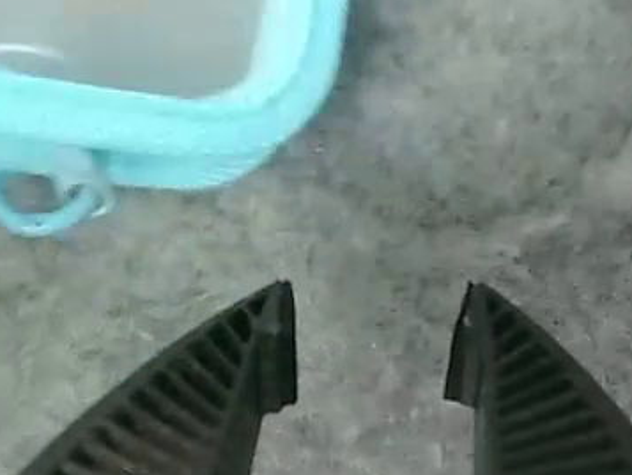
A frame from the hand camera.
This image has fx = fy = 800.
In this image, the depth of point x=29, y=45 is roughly 15.8 cm.
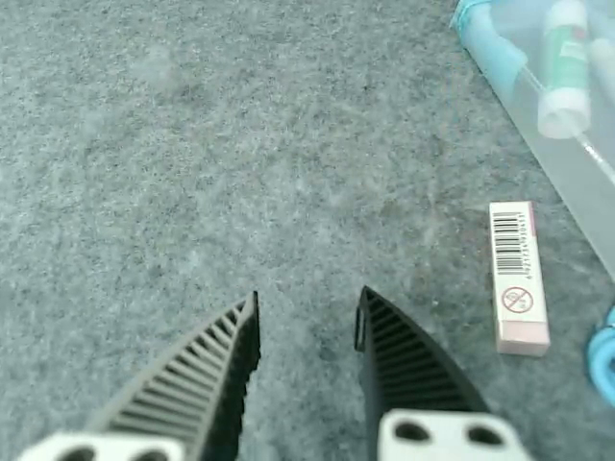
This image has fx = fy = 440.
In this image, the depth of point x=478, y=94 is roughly 20.0 cm.
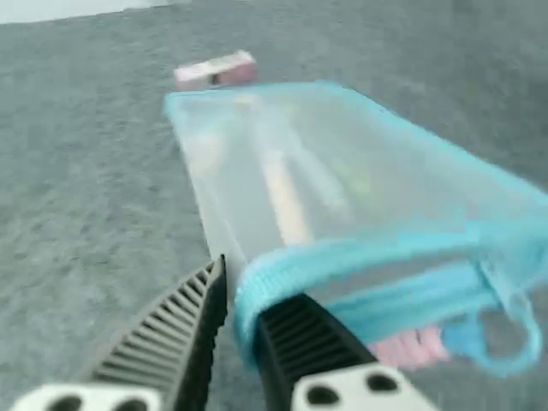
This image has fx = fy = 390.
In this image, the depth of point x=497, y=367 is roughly 16.6 cm.
